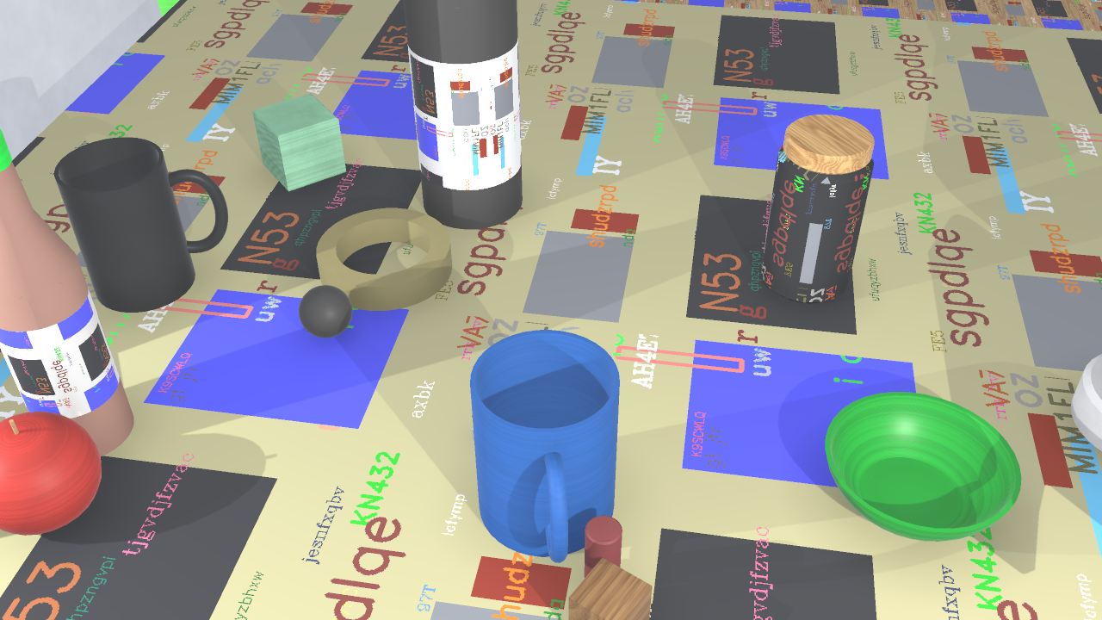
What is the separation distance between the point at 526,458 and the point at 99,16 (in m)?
0.96

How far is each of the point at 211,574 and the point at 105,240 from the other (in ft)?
0.94

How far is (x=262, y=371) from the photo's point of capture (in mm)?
793

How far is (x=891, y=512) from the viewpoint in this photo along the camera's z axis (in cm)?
68.2

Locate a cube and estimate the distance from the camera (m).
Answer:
[300, 141], 0.955 m

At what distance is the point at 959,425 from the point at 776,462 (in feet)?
0.39

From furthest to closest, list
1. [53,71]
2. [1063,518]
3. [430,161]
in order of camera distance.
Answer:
[53,71], [430,161], [1063,518]

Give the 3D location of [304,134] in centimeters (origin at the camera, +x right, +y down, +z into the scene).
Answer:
(-21.7, -15.4, 95.4)

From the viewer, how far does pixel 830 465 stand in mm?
669

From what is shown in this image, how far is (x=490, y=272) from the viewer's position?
883 millimetres

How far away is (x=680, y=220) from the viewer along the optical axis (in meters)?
0.94

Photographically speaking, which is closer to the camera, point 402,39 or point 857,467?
point 857,467

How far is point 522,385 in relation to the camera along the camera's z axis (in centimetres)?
68.2

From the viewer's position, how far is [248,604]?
0.64 meters

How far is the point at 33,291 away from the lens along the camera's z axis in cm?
64.0

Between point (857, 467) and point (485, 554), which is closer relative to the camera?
point (485, 554)

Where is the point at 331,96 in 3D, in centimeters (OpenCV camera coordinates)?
(-22.5, -22.0, 111.5)

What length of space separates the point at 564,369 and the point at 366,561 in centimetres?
16.8
